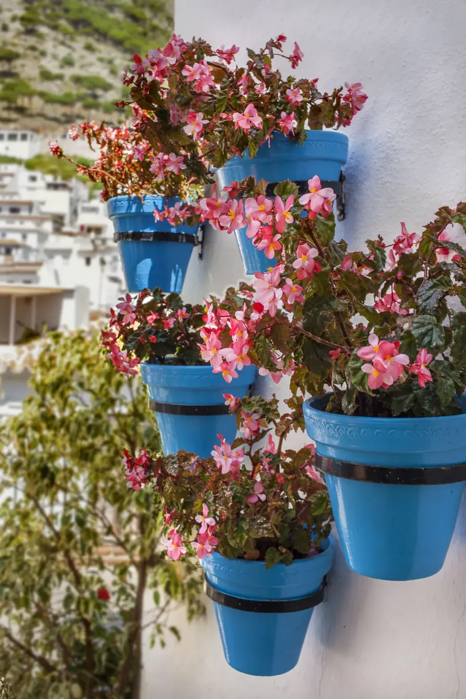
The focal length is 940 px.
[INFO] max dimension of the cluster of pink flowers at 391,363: 0.08m
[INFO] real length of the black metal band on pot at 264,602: 0.17m
